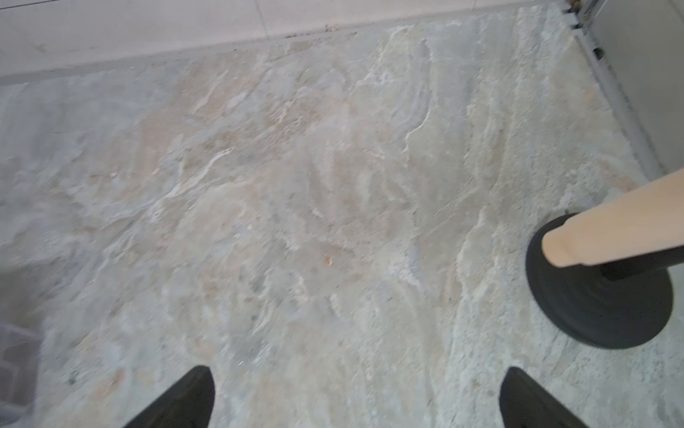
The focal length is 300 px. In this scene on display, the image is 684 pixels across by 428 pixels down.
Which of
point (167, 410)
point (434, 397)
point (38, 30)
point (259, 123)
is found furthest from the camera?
point (38, 30)

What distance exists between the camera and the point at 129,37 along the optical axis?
17.56 inches

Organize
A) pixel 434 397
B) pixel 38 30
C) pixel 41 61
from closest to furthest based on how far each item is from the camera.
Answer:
pixel 434 397 → pixel 38 30 → pixel 41 61

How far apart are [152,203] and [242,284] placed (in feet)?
0.49

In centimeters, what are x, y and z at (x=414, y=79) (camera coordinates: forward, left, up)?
(37.9, -9.3, 16.0)

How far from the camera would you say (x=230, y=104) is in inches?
15.63

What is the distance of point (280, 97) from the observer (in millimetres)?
392

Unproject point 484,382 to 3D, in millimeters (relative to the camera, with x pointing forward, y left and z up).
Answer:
(252, -123, -135)

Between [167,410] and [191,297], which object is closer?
[167,410]

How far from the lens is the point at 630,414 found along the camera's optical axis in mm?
232

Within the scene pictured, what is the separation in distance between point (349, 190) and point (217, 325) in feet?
0.60

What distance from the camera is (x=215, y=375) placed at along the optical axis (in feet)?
0.91

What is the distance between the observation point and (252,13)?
0.43 metres

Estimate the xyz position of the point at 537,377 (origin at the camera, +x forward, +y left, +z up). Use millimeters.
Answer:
(249, -167, -130)

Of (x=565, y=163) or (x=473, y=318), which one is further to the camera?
(x=565, y=163)

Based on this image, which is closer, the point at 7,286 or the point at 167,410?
the point at 167,410

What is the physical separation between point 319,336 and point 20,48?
1.912 feet

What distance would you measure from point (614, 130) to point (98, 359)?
0.58 m

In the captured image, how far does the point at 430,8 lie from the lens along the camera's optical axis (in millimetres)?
435

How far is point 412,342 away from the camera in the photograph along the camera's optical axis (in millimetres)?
269

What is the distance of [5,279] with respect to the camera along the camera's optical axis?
338 millimetres

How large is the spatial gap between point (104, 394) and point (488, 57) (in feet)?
1.79

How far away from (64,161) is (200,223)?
0.22 metres
